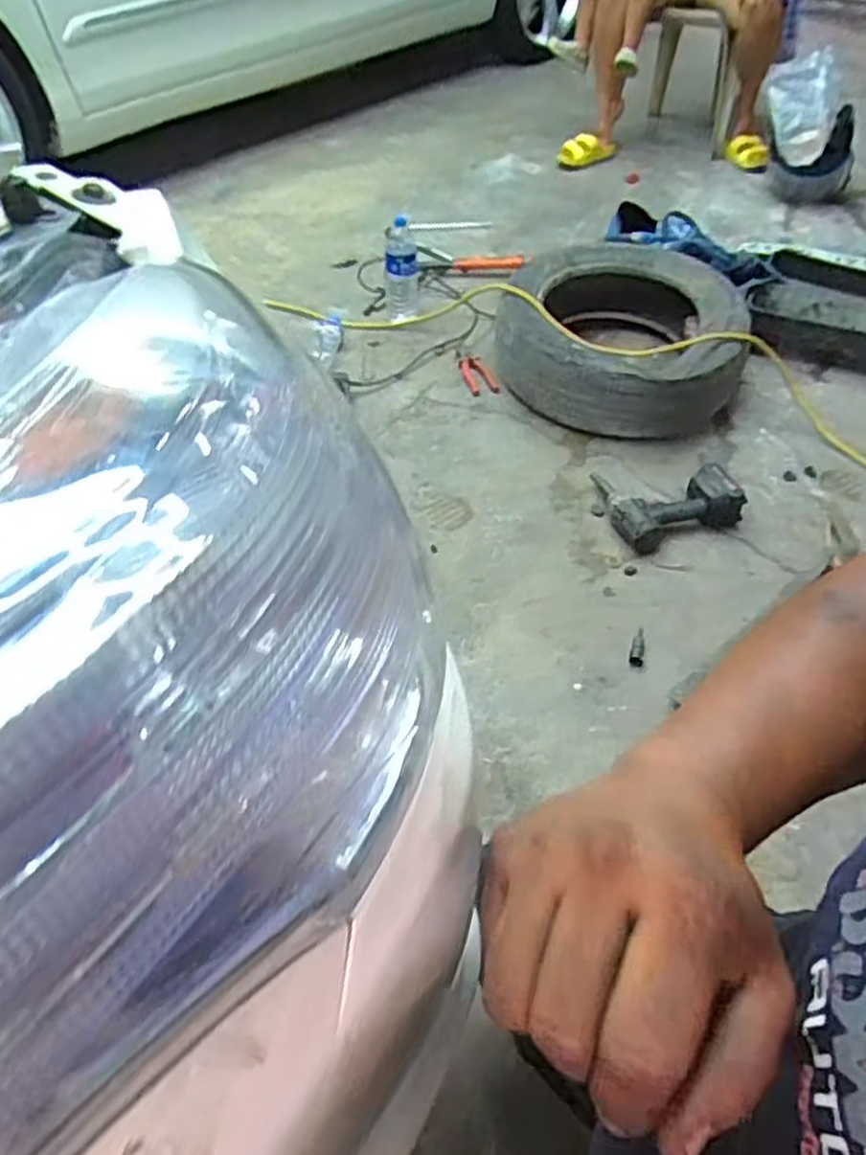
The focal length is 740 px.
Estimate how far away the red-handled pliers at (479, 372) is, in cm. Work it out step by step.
Opposite edges: (471, 355), (494, 393)
True size across the line of sight ≈ 10.4 cm
Size in pixels = √((494 − 471)² + (393 − 355)²) = 44 px
Depth = focal length × true size ÷ size in pixels = 740 × 10.4 ÷ 44 = 174.9 cm
